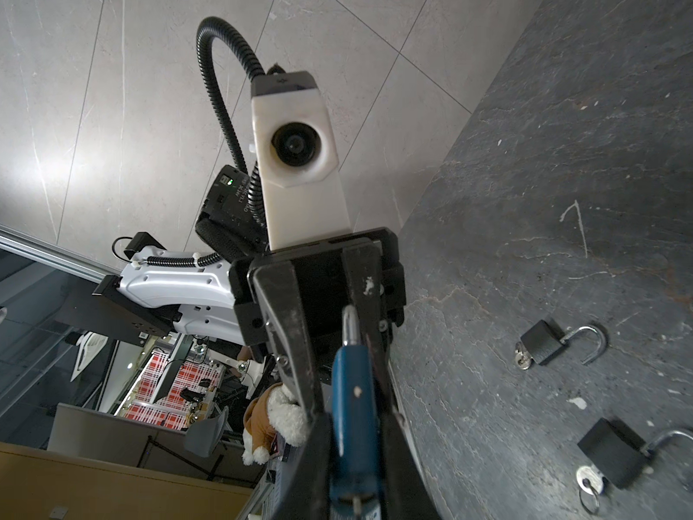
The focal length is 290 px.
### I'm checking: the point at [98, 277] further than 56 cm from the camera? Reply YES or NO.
YES

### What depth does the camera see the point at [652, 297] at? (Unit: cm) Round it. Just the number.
22

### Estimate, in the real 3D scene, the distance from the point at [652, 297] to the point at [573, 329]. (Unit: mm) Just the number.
61

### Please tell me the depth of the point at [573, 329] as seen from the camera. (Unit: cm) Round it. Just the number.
26

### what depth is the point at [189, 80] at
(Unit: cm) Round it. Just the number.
60

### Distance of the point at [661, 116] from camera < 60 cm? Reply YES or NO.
YES

